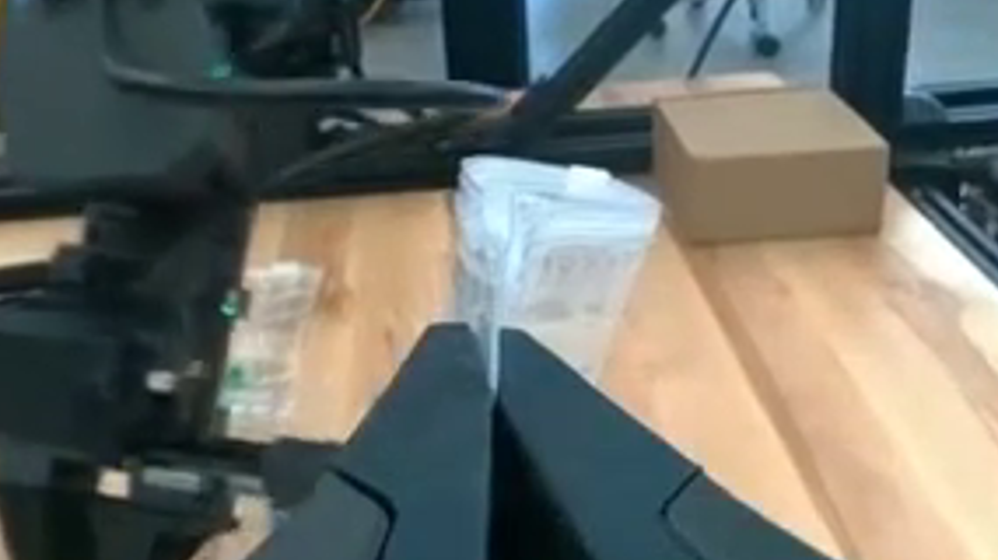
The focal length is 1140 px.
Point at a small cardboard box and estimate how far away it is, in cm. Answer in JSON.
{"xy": [772, 162], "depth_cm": 60.6}
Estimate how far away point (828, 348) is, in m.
0.517
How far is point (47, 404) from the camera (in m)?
0.311
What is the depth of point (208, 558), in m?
0.384
